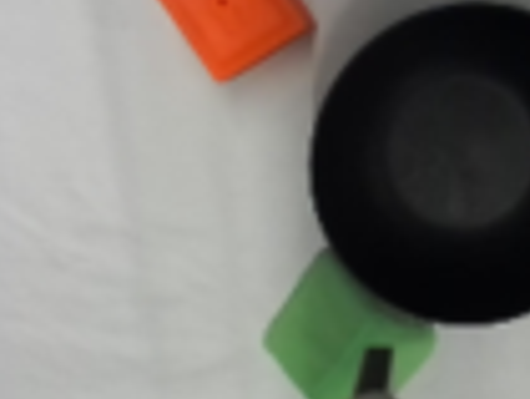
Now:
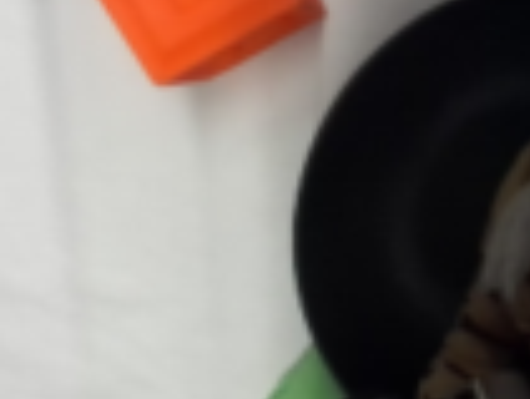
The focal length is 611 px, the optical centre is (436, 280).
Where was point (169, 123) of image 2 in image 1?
[214, 105]
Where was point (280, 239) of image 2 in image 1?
[293, 181]
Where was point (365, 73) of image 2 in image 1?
[349, 69]
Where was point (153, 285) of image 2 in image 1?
[207, 217]
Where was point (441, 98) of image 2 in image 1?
[396, 80]
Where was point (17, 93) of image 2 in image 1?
[110, 89]
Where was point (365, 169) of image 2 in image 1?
[350, 129]
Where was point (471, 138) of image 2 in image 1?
[418, 105]
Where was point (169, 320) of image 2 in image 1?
[219, 241]
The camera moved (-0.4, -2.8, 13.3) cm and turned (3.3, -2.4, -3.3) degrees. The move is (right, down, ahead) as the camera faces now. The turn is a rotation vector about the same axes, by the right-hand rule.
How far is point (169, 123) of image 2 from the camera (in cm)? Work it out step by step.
Same point in image 1: (214, 105)
Lens distortion: small
With the camera's turn undone = (214, 105) rotated by (-3.3, 2.4, 3.3) degrees = (255, 133)
Parallax in x = 255 − 169 = 86 px
Pixels from centre = 255 − 436 = -181 px
Depth = (focal length × move right − pixels from centre × move ahead) ÷ parallax = (611 × (-0.4) − (-181) × 13.3) ÷ 86 = (-244.4 − (-2407.3)) ÷ 86 = 2162.9 ÷ 86 = 25.2 cm
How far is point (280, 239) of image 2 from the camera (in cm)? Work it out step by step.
Same point in image 1: (293, 181)
Lens distortion: small
With the camera's turn undone = (293, 181) rotated by (-3.3, 2.4, 3.3) degrees = (326, 210)
Parallax in x = 326 − 280 = 46 px
Pixels from centre = 326 − 436 = -110 px
Depth = (focal length × move right − pixels from centre × move ahead) ÷ parallax = (611 × (-0.4) − (-110) × 13.3) ÷ 46 = (-244.4 − (-1463)) ÷ 46 = 1218.6 ÷ 46 = 26.5 cm
